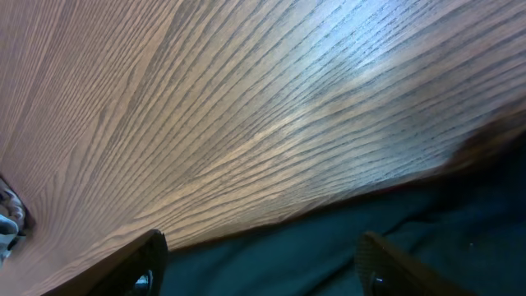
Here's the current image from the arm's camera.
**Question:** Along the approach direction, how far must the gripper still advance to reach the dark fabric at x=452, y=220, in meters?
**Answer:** ~0.066 meters.

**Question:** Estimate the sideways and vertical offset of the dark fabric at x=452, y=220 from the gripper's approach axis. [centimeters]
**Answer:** 12.5 centimeters to the right and 4.4 centimeters down.

